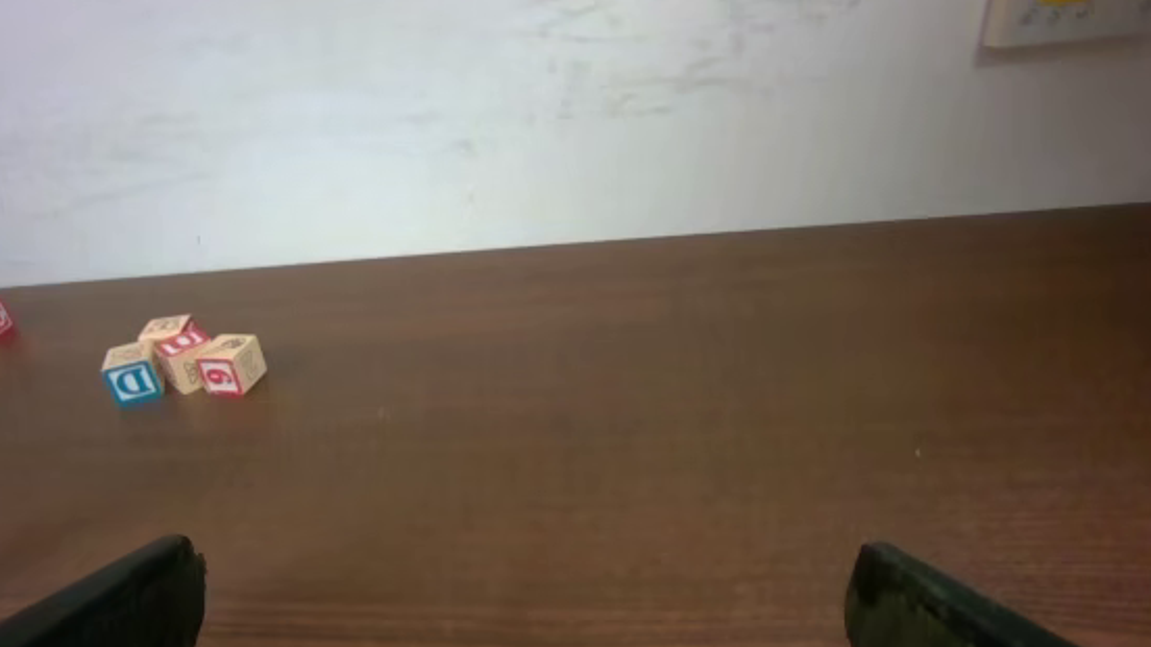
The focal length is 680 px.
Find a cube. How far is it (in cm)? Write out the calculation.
Position in the image: (232, 366)
Edges: (222, 337), (241, 395)
Apparent size = sqrt((241 - 222)^2 + (395 - 337)^2) = 61 px
True size ≈ 4.1 cm
Distance = focal length * true size / apparent size = 680 * 4.1 / 61 = 45.7 cm
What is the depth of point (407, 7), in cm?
53.5
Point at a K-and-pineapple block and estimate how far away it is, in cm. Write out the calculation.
Position in the image: (132, 372)
Edges: (123, 347), (142, 402)
Apparent size = sqrt((142 - 123)^2 + (402 - 347)^2) = 58 px
True size ≈ 4.0 cm
Distance = focal length * true size / apparent size = 680 * 4.0 / 58 = 46.9 cm
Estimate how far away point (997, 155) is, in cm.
56.9
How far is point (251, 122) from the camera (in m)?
0.585
